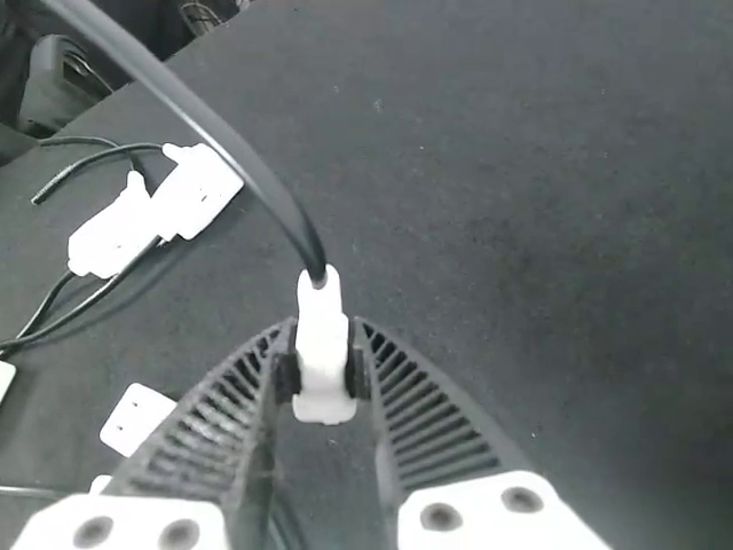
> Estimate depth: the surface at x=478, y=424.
about 9.4 centimeters
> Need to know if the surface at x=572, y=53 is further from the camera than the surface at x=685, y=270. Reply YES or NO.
YES
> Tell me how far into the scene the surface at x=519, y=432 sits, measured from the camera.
about 19.8 centimeters
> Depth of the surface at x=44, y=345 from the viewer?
about 30.3 centimeters
